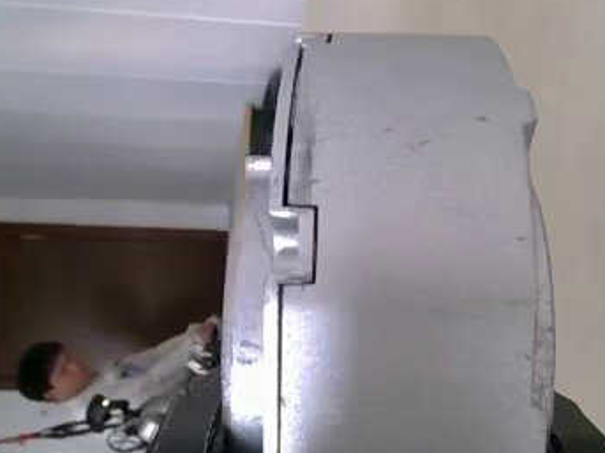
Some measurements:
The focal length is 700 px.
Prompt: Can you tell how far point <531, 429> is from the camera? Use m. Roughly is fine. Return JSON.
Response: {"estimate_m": 0.07}

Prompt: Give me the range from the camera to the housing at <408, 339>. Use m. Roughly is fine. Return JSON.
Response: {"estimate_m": 0.07}

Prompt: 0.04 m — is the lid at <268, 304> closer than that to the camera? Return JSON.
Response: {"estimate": false}

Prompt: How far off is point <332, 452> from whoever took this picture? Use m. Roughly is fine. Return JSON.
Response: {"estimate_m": 0.07}

